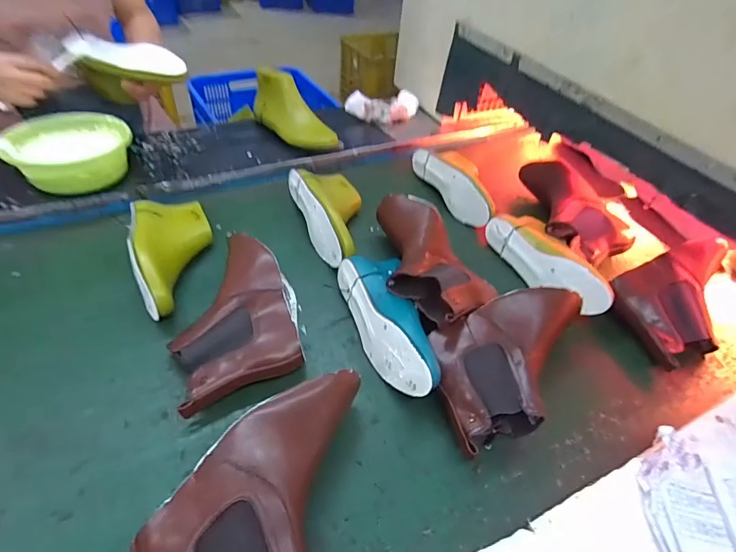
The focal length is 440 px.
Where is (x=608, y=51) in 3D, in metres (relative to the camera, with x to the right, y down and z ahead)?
(0.379, -0.353, 0.688)

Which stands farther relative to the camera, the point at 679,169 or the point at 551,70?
the point at 551,70

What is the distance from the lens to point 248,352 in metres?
0.54

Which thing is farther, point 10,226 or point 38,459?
point 10,226

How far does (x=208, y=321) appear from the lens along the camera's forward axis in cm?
58.7

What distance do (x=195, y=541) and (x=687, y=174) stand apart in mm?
753

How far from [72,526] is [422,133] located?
39.46 inches

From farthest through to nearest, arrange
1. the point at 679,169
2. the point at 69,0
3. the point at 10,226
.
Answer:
the point at 69,0, the point at 10,226, the point at 679,169

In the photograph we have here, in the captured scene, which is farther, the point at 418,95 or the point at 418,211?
the point at 418,95

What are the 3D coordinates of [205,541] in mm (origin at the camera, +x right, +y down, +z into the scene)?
(-143, 235, 387)

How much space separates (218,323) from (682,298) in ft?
2.23

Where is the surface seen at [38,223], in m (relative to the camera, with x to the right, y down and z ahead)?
(-0.544, -0.086, 0.743)

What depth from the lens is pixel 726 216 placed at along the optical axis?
0.58 meters

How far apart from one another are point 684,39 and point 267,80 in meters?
0.76

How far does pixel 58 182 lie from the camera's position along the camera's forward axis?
0.75 meters

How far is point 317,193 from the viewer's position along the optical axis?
75.1 centimetres

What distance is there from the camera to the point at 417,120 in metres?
1.10

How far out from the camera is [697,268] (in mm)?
712

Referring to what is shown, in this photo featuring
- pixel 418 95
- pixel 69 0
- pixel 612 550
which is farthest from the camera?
pixel 418 95

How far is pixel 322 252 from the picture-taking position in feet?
2.41

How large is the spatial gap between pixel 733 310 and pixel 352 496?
31.10 inches

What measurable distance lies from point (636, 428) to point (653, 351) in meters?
0.14

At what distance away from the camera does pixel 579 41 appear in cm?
72.2
